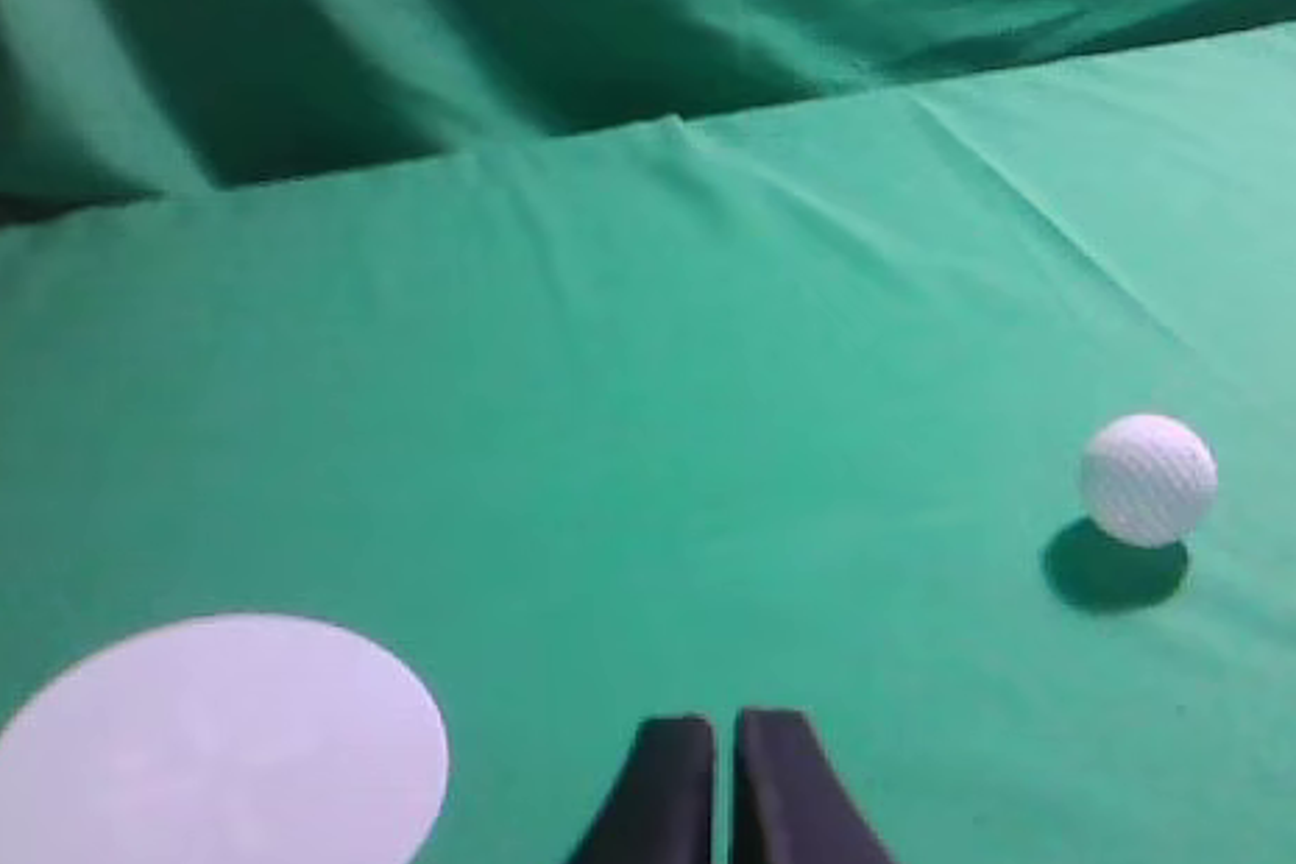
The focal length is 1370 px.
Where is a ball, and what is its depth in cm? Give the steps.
Position in the image: (1146, 464)
Edges: (1099, 528), (1194, 433)
Span in the image = √((1194 − 1099)² + (528 − 433)²) = 134 px
Physical span ≈ 3.9 cm
Distance = focal length × physical span / span in the image = 1370 × 3.9 / 134 = 39.9 cm
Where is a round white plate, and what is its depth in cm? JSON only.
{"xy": [224, 781], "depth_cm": 36.1}
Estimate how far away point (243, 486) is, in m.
0.48
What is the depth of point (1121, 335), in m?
0.53
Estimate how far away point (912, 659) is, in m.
0.40
